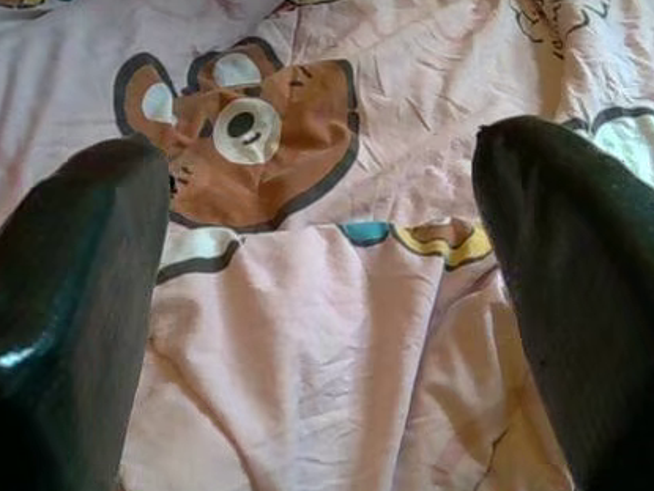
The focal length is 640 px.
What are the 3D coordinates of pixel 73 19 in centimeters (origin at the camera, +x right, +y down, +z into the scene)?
(-18.4, -16.3, 44.4)

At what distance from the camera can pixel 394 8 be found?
571 millimetres

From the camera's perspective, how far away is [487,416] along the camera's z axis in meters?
0.332

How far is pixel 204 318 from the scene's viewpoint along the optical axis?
323mm

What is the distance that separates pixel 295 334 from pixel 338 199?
139 mm

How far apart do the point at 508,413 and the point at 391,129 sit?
9.43 inches

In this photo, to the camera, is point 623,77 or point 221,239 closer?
point 221,239

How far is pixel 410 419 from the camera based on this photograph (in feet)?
1.081

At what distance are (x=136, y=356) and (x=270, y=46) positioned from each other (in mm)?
484

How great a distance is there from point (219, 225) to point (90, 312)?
35.9 cm

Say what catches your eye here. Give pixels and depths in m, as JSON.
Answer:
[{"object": "blanket", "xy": [289, 334], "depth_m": 0.323}]

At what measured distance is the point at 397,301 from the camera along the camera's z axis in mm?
362

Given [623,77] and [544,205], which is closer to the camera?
[544,205]

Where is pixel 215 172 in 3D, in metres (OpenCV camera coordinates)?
(-0.081, -0.052, 0.445)

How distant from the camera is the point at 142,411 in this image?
0.937ft

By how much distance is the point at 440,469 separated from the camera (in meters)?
0.321

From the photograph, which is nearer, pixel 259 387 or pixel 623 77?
pixel 259 387

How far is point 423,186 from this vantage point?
453 millimetres
